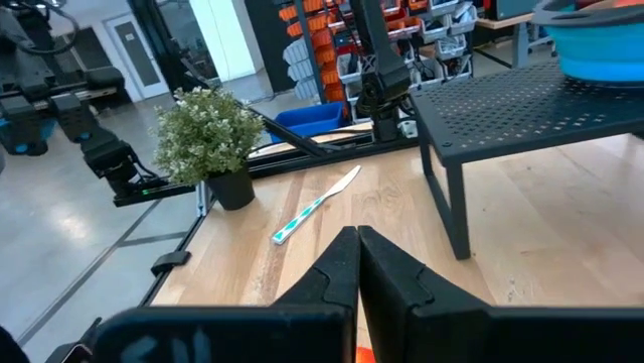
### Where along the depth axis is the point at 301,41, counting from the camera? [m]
It's roughly 2.553 m from the lens.

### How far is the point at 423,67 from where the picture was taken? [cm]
Its depth is about 217.4 cm.

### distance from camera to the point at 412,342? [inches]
Estimated at 2.2 in.

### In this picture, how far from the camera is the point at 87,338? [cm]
Maybe 34.8 cm.

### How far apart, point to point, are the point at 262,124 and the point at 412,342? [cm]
approx 54.5 cm

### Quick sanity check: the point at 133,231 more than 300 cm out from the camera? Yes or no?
No

